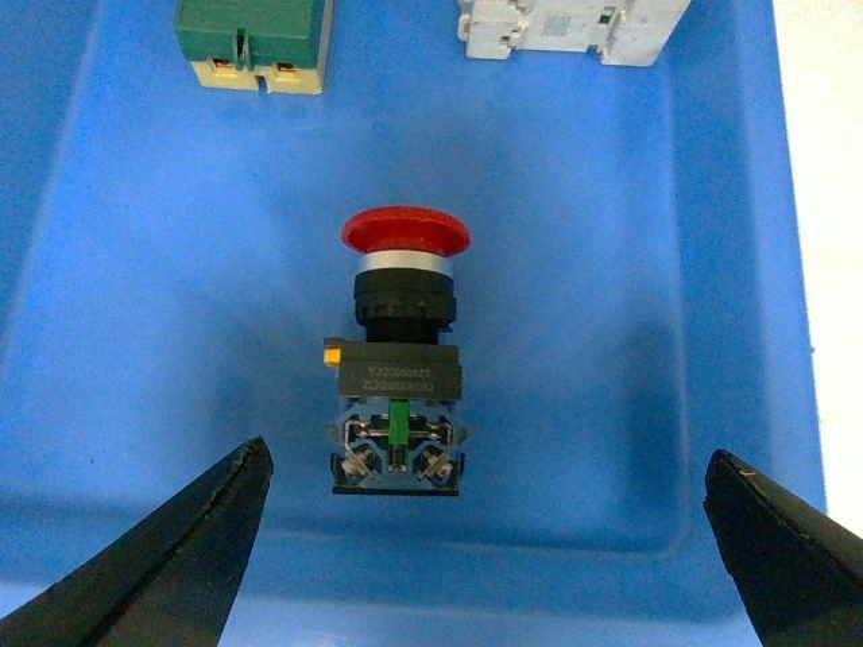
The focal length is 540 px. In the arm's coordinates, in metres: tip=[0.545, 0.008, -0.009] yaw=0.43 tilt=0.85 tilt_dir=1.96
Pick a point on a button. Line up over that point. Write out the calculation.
Button: pixel (401, 365)
Going straight down, the gripper lands at: (457, 461)
Gap right in the image: about -0.016 m
Gap up in the image: about 0.024 m
Image right, in the arm's axes = (cos(yaw), sin(yaw)) = (cos(0.43), sin(0.43)) = (0.909, 0.417)
Image up, in the arm's axes = (-sin(yaw), cos(yaw)) = (-0.417, 0.909)
Move = gap right * image right + gap up * image up = -0.016 * (0.909, 0.417) + 0.024 * (-0.417, 0.909) = (-0.025, 0.015) m
New position = tip + move = (0.545, 0.008) + (-0.025, 0.015) = (0.520, 0.023) m
Length of the move = sqrt((-0.025)^2 + 0.015^2) = 0.029 m
Lined up before moving (within 0.02 m)? 0.029 >= 0.02, so no
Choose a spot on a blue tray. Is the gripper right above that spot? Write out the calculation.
Blue tray: pixel (136, 339)
Going straight down, the gripper lands at: (457, 461)
Gap right in the image: about -0.100 m
Gap up in the image: about 0.038 m
Image right, in the arm's axes = (cos(yaw), sin(yaw)) = (cos(0.43), sin(0.43)) = (0.909, 0.417)
Image up, in the arm's axes = (-sin(yaw), cos(yaw)) = (-0.417, 0.909)
Move = gap right * image right + gap up * image up = -0.100 * (0.909, 0.417) + 0.038 * (-0.417, 0.909) = (-0.107, -0.007) m
New position = tip + move = (0.545, 0.008) + (-0.107, -0.007) = (0.438, 0.001) m
Length of the move = sqrt((-0.107)^2 + (-0.007)^2) = 0.107 m
Lined up (within 0.02 m)? 0.107 >= 0.02, so no
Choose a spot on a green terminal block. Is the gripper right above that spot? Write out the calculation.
Green terminal block: pixel (254, 41)
Going straight down, the gripper lands at: (457, 461)
Gap right in the image: about -0.067 m
Gap up in the image: about 0.128 m
Image right, in the arm's axes = (cos(yaw), sin(yaw)) = (cos(0.43), sin(0.43)) = (0.909, 0.417)
Image up, in the arm's axes = (-sin(yaw), cos(yaw)) = (-0.417, 0.909)
Move = gap right * image right + gap up * image up = -0.067 * (0.909, 0.417) + 0.128 * (-0.417, 0.909) = (-0.114, 0.088) m
New position = tip + move = (0.545, 0.008) + (-0.114, 0.088) = (0.431, 0.096) m
Length of the move = sqrt((-0.114)^2 + 0.088^2) = 0.144 m
Lined up (within 0.02 m)? 0.144 >= 0.02, so no
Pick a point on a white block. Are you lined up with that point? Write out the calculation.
White block: pixel (573, 27)
Going straight down, the gripper lands at: (457, 461)
Gap right in the image: about 0.042 m
Gap up in the image: about 0.154 m
Image right, in the arm's axes = (cos(yaw), sin(yaw)) = (cos(0.43), sin(0.43)) = (0.909, 0.417)
Image up, in the arm's axes = (-sin(yaw), cos(yaw)) = (-0.417, 0.909)
Move = gap right * image right + gap up * image up = 0.042 * (0.909, 0.417) + 0.154 * (-0.417, 0.909) = (-0.026, 0.158) m
New position = tip + move = (0.545, 0.008) + (-0.026, 0.158) = (0.519, 0.166) m
Length of the move = sqrt((-0.026)^2 + 0.158^2) = 0.160 m
Lined up (within 0.02 m)? 0.160 >= 0.02, so no
